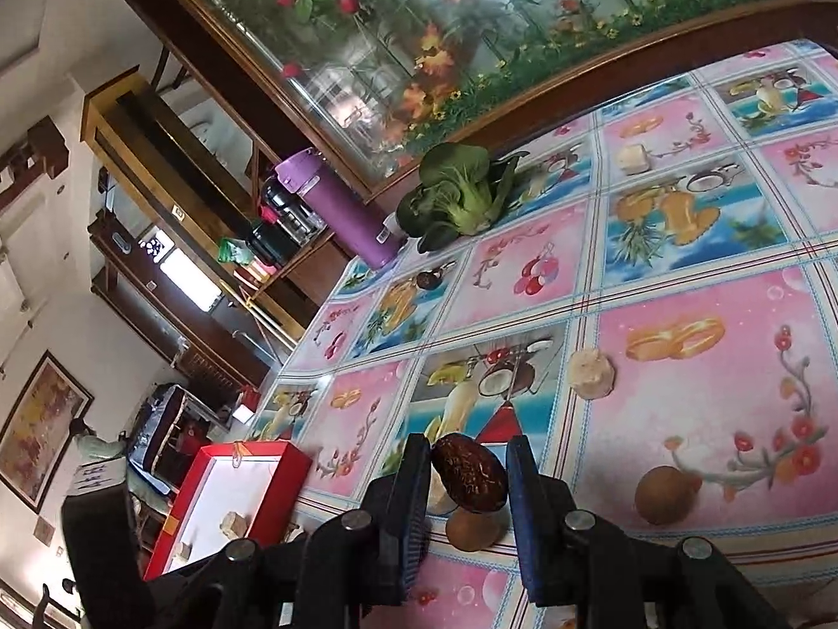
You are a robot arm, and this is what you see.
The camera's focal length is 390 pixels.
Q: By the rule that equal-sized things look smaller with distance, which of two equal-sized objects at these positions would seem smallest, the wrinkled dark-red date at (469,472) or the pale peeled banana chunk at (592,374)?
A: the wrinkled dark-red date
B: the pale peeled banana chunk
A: B
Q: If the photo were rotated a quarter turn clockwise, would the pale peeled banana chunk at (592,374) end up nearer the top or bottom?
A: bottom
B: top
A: A
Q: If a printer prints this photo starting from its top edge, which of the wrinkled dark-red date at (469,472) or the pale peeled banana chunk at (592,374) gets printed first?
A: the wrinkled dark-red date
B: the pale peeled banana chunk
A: B
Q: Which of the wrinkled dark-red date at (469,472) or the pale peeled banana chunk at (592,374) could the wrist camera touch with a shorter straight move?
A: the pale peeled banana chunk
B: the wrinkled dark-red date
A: B
